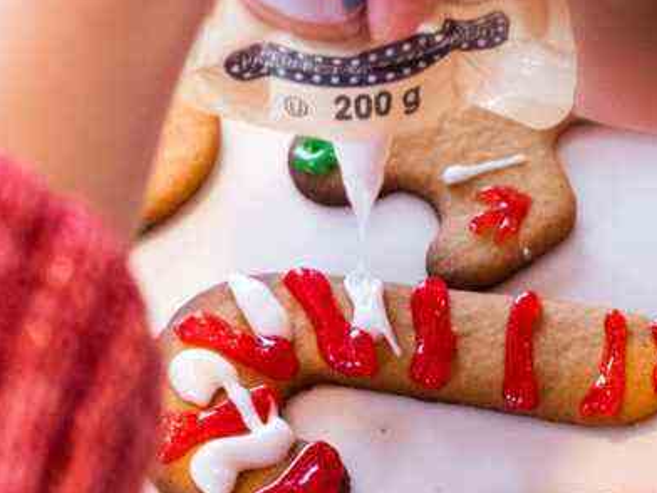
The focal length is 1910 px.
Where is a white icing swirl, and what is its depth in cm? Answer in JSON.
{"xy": [233, 450], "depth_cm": 36.2}
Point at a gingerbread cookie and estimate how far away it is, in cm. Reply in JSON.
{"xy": [374, 356], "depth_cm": 37.3}
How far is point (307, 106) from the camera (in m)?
0.347
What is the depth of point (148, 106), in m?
0.263
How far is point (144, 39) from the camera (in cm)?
26.3
